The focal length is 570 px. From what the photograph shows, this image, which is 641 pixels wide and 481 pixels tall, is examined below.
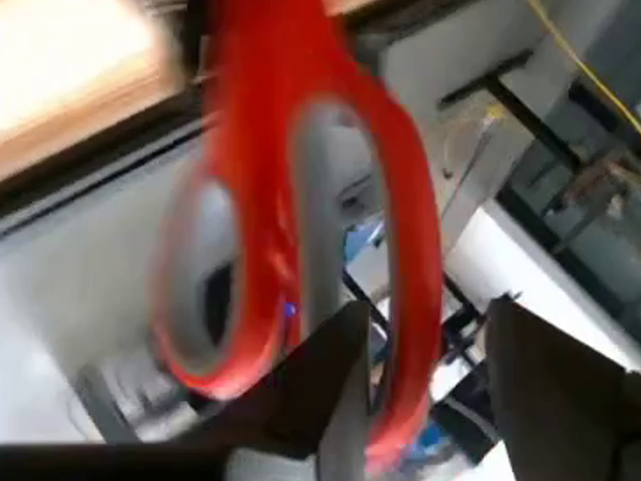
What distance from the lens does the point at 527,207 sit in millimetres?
4062

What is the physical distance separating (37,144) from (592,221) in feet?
13.17

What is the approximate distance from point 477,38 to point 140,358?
225.5 centimetres

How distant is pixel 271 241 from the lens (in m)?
0.12

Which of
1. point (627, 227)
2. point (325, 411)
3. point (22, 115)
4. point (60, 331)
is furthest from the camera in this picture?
point (627, 227)

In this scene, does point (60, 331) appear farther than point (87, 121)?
Yes

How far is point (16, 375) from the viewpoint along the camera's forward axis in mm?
2481

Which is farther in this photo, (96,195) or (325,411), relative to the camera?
(96,195)

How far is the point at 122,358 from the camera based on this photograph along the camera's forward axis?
2.96 meters

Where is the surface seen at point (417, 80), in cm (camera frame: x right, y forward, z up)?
(43.2, 248.4, 70.6)

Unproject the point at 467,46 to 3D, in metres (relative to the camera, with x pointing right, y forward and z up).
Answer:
(0.663, 2.506, 0.873)

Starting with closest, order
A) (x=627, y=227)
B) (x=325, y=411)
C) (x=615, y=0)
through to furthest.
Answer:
(x=325, y=411) < (x=615, y=0) < (x=627, y=227)

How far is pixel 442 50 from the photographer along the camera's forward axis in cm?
239.2

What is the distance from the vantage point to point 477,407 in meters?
2.80

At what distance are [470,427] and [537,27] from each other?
82.33 inches

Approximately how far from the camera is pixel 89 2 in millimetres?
231

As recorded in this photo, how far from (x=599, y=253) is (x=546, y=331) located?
164.73 inches

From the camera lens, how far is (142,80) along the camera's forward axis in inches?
11.15

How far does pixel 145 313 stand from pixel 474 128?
207.8 centimetres

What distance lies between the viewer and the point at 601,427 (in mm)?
61

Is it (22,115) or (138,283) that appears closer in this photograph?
(22,115)

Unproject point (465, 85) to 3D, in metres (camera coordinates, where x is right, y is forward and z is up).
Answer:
(0.749, 2.873, 0.797)

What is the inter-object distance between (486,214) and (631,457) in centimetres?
437.2
